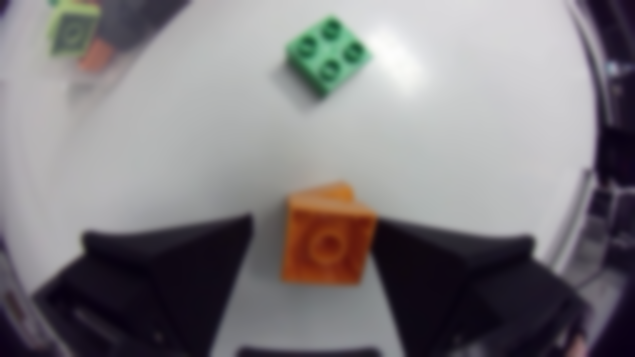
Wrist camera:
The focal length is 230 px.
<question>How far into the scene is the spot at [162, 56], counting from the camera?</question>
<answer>Estimated at 10.9 centimeters.</answer>
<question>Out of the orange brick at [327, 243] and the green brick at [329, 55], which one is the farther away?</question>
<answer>That would be the green brick.</answer>
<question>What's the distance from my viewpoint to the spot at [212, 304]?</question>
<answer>The camera is 6.7 centimeters from the spot at [212, 304].</answer>
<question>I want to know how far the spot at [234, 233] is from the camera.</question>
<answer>Its depth is about 8.8 centimeters.</answer>
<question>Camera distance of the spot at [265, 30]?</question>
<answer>I'd say 11.3 centimeters.</answer>
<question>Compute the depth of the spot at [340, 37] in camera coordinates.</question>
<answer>The spot at [340, 37] sits about 9.8 centimeters away.</answer>
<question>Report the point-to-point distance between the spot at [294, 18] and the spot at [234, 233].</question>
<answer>Roughly 12.0 centimeters in a straight line.</answer>
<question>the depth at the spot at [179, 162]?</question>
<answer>The camera is 11.5 centimeters from the spot at [179, 162].</answer>
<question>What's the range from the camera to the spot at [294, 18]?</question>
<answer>About 11.3 centimeters from the camera.</answer>
